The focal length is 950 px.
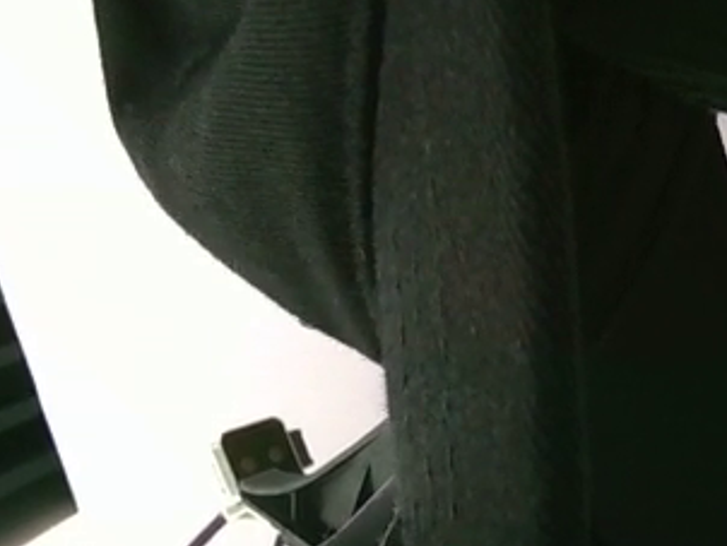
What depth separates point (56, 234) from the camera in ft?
3.204

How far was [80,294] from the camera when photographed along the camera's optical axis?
98.3 centimetres

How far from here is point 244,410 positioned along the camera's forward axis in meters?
0.943

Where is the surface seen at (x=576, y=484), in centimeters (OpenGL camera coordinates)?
(2.0, -2.0, -8.4)

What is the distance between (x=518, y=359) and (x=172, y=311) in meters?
0.885

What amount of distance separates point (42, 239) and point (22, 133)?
10.1cm

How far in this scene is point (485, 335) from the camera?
87mm

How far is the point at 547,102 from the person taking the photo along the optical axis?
0.281 feet

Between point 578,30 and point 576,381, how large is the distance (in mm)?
49

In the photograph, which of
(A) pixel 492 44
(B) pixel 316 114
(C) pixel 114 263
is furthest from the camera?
(C) pixel 114 263

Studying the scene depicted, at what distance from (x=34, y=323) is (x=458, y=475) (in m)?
0.985

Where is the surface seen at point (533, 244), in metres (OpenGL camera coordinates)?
(0.015, 0.003, -0.085)

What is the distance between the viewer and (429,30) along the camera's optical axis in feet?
0.293

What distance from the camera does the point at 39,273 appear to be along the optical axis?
39.21 inches

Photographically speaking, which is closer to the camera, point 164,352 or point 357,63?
point 357,63

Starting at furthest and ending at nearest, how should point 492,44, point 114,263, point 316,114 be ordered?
1. point 114,263
2. point 316,114
3. point 492,44

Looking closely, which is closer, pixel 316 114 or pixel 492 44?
pixel 492 44

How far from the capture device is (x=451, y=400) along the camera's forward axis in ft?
0.294

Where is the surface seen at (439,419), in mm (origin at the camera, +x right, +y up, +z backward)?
(7, -14, -91)

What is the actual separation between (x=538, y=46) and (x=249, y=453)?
45.5cm

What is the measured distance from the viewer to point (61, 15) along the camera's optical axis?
36.16 inches

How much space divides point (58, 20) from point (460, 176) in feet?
2.962

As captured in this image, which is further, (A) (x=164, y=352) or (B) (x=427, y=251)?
(A) (x=164, y=352)
